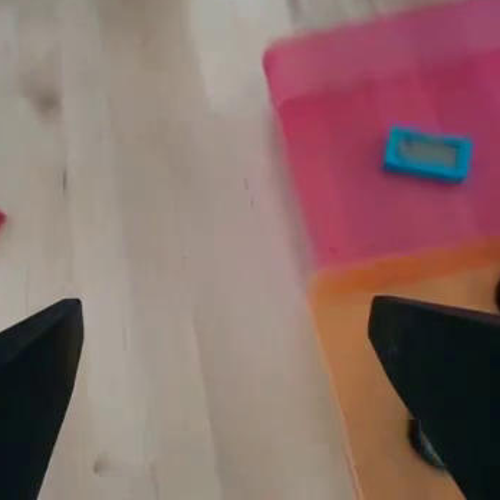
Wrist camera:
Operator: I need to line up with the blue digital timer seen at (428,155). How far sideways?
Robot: Roughly 182 millimetres right.
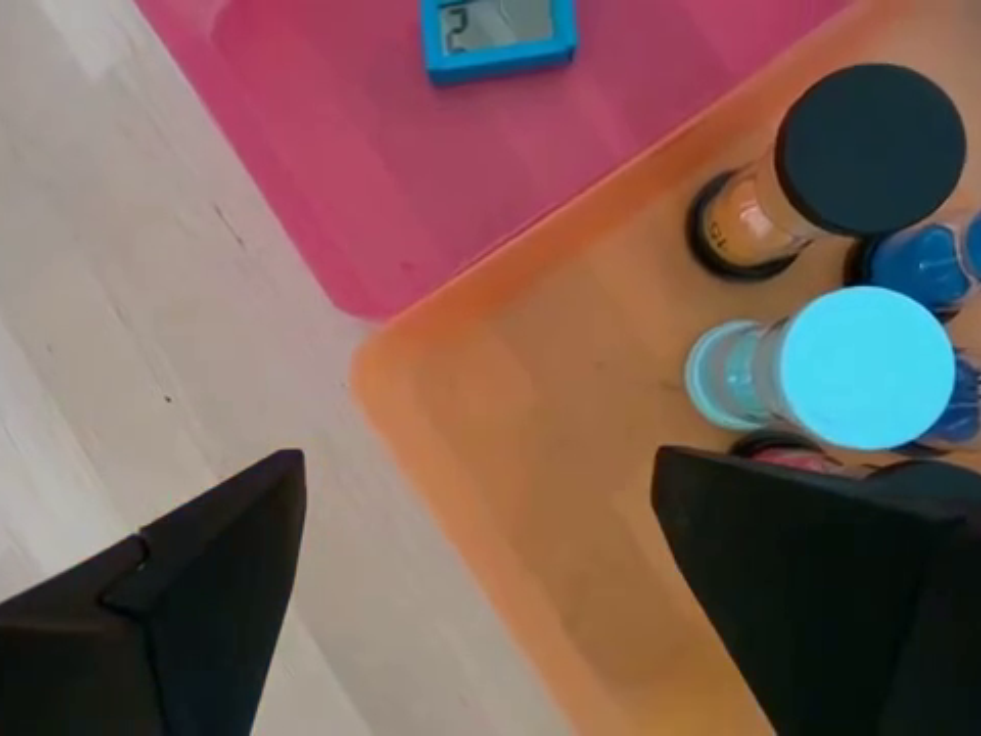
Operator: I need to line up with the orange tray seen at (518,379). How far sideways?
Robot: Roughly 28 millimetres right.
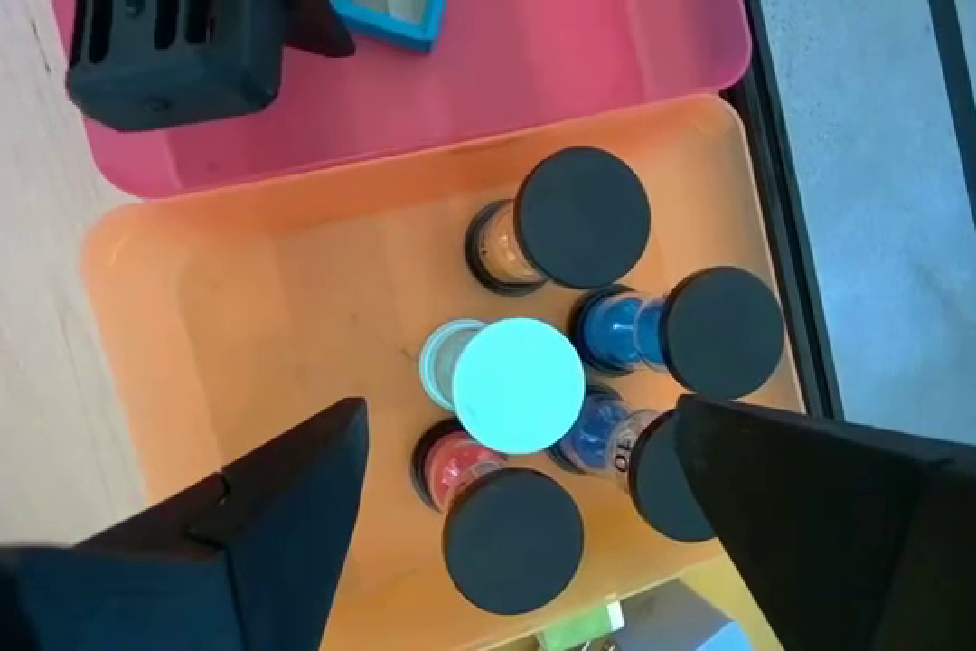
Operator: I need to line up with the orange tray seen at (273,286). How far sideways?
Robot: Roughly 102 millimetres left.
